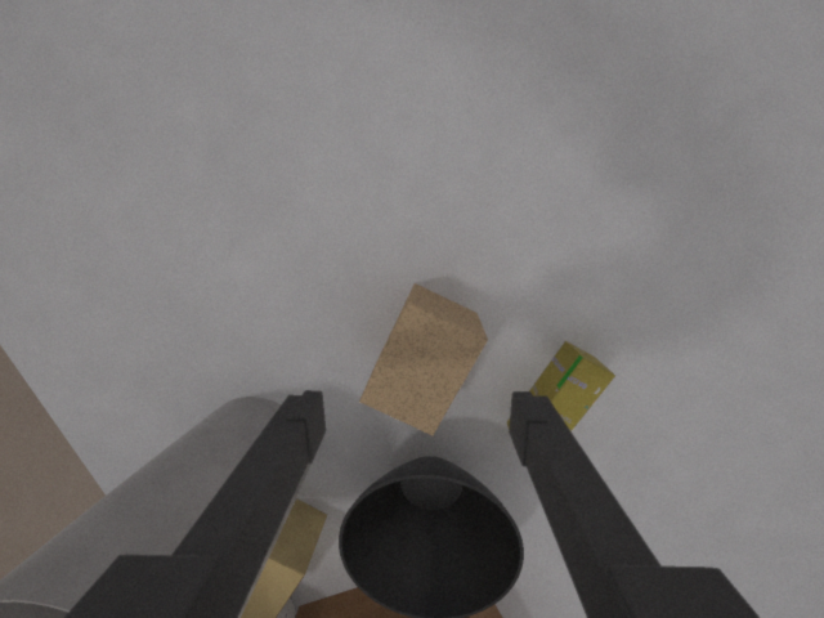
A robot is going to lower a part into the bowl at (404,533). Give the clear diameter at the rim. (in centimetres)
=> 12.5
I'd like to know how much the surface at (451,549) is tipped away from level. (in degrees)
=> 58
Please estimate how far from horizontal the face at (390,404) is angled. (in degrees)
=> 0
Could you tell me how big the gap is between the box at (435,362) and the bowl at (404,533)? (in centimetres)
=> 2.6
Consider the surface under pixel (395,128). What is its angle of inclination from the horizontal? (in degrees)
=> 0
